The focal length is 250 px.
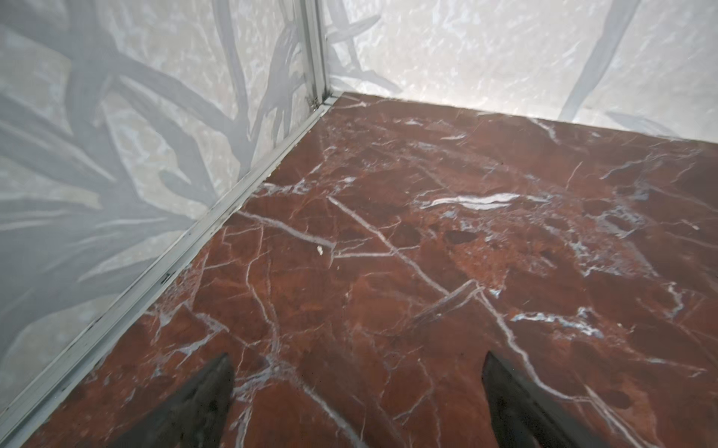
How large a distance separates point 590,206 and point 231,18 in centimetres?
41.9

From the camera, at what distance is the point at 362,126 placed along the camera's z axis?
1.130 feet

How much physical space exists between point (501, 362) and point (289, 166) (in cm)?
26.3

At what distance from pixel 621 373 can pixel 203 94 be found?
412 mm

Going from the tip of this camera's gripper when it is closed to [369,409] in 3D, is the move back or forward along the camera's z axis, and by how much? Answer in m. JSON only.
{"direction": "forward", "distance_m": 0.047}

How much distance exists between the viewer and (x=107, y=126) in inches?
8.18

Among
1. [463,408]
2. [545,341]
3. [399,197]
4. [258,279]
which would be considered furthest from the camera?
[399,197]

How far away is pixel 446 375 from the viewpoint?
5.93 inches

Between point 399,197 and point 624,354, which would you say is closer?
point 624,354

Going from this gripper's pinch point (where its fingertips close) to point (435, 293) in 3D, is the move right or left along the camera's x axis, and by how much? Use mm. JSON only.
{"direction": "right", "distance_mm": 57}

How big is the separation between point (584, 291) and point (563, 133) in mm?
226

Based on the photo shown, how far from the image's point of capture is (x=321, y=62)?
418 millimetres

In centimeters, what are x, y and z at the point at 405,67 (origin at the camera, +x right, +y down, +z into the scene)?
(7.5, -23.2, 39.9)

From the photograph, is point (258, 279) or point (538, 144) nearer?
point (258, 279)

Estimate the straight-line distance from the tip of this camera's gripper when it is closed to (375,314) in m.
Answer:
0.08

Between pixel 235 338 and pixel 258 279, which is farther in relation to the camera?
pixel 258 279

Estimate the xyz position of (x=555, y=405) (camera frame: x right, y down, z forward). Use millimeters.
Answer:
(53, 46, 67)

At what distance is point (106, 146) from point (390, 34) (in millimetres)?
371

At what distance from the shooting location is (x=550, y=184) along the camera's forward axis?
0.26 metres

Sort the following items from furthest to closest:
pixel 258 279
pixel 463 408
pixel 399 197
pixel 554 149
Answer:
1. pixel 554 149
2. pixel 399 197
3. pixel 258 279
4. pixel 463 408

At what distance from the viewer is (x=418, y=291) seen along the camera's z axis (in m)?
0.19

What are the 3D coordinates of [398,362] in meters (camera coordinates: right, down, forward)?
(0.025, 0.081, 0.157)

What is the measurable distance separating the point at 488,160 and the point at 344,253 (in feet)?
0.65

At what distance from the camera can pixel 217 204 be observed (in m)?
0.33

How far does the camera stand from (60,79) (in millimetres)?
178

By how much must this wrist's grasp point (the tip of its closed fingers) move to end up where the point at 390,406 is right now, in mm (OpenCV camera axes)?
(19, 46, 48)

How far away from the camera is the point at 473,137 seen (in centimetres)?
31.8
